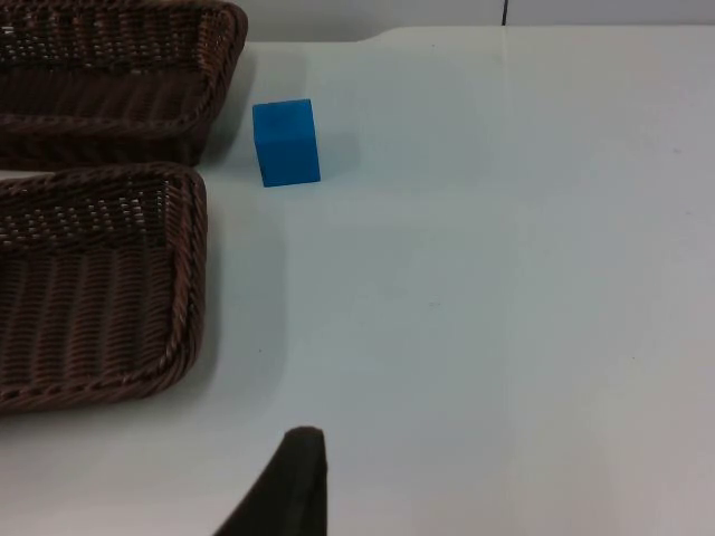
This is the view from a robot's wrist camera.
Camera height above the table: 384 mm
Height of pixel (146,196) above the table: 48 mm
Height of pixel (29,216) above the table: 40 mm
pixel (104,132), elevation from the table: 64 mm
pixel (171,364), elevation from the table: 58 mm
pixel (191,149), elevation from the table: 33 mm
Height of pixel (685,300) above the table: 0 mm
